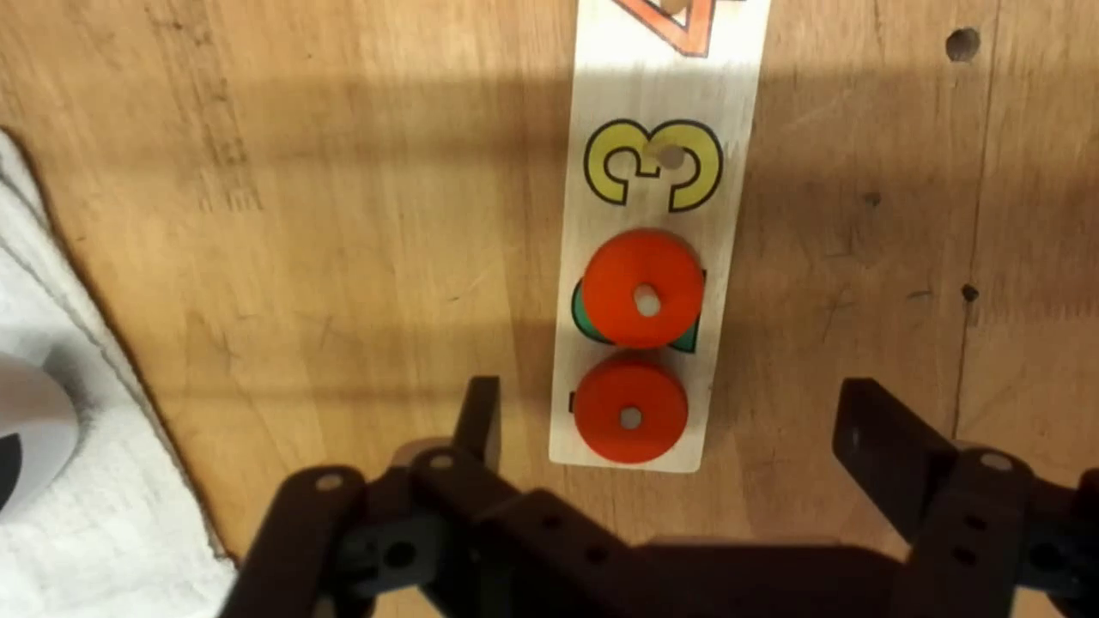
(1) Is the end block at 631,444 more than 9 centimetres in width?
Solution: no
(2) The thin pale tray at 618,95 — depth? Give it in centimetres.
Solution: 19.4
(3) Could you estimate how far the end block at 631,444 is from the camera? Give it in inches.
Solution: 8.1
